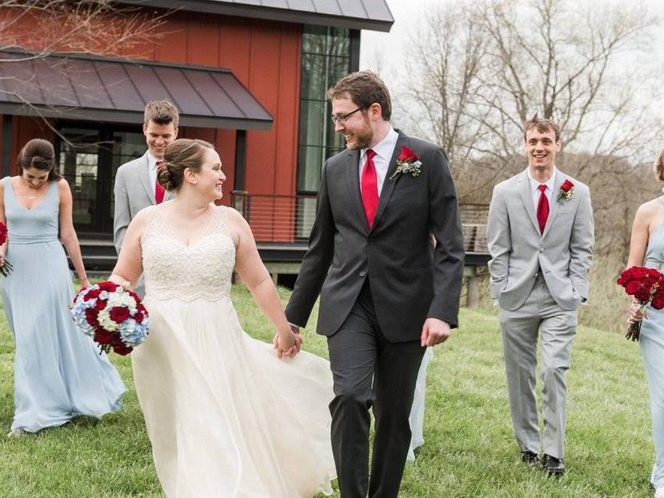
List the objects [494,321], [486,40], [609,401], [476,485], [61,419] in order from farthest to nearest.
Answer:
[486,40] → [494,321] → [609,401] → [61,419] → [476,485]

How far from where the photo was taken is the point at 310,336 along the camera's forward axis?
13.0m

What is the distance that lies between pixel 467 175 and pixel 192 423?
3393 centimetres

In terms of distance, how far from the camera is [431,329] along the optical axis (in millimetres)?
4720

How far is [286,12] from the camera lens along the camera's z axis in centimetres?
2058

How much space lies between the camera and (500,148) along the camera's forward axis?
37791 mm

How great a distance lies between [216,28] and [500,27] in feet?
68.9

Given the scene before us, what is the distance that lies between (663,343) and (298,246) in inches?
568

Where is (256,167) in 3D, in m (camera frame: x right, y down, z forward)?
(-1.79, -1.92, 21.56)

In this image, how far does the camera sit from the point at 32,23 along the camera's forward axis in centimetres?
1982

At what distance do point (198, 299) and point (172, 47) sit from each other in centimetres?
1672

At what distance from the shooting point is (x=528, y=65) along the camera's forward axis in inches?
1531

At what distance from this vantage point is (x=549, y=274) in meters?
6.58

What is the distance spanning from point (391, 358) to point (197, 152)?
5.34 ft

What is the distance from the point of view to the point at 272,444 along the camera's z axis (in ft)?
17.1

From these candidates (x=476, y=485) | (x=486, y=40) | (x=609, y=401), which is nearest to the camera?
(x=476, y=485)

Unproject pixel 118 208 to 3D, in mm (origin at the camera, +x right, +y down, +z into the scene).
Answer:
(-1643, -315, 7033)

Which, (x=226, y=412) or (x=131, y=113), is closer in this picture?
(x=226, y=412)

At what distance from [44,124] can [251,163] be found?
15.4 ft

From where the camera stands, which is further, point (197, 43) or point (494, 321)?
point (197, 43)

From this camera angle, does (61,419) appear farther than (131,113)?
No

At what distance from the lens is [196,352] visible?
197 inches

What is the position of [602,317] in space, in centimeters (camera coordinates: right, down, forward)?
(711, 179, 2379)
